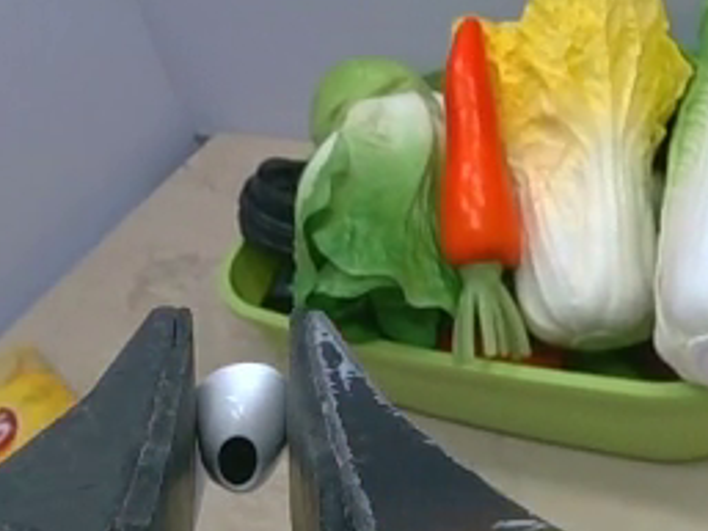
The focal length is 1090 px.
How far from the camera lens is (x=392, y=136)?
0.625 metres

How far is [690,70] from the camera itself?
622 millimetres

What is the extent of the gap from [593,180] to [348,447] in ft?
1.632

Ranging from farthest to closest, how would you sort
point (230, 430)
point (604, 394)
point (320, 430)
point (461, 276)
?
point (461, 276)
point (604, 394)
point (230, 430)
point (320, 430)

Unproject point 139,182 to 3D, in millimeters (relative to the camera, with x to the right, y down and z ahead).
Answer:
(-204, -78, 1008)

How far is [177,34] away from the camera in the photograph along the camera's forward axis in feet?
3.196

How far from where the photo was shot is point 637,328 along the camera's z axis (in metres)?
0.571

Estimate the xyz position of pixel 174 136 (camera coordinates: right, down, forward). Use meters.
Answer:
(-0.175, -0.126, 1.038)

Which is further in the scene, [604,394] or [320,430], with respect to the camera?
[604,394]

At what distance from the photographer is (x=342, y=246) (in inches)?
22.43

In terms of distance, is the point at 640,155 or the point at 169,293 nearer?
the point at 640,155

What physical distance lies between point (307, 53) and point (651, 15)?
0.365 m

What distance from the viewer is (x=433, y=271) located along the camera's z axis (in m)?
0.576

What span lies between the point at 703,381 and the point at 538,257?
10.8cm

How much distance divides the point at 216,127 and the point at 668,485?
586mm

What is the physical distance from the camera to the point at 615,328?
0.566m

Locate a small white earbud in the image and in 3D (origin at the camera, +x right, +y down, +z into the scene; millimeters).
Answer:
(238, 425), at (-15, 20, 138)

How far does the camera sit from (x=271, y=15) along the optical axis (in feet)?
2.934
